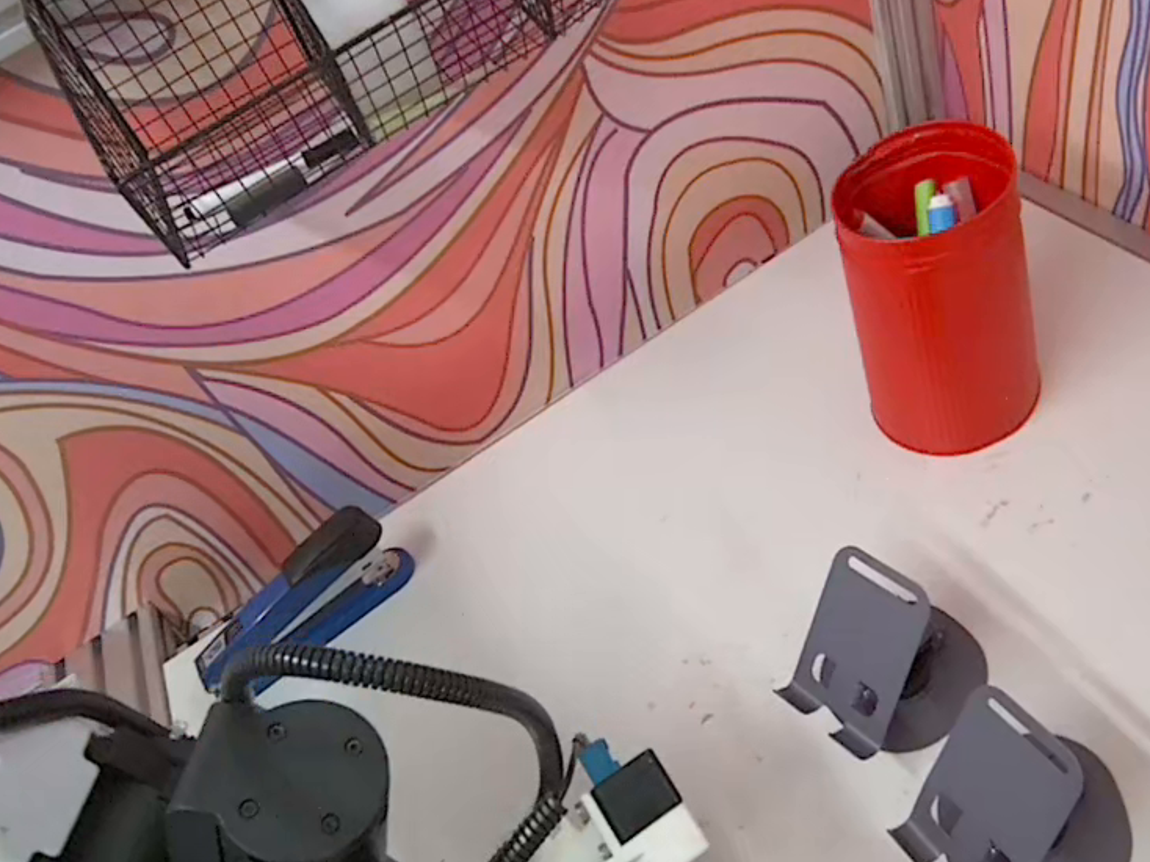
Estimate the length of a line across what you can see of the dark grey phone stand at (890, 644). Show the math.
Physical span ≈ 7.9 cm
Endpoints: (837, 718), (927, 595)
Span in the image = √((927 − 837)² + (718 − 595)²) = 152 px
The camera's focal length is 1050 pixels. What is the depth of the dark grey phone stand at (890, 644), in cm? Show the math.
Depth = focal length × physical span / span in the image = 1050 × 7.9 / 152 = 54.6 cm
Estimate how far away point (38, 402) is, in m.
0.706
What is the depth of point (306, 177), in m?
0.587
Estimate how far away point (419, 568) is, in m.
0.746
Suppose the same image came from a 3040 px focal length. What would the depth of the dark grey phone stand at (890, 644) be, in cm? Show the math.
Depth = focal length × physical span / span in the image = 3040 × 7.9 / 152 = 158.0 cm
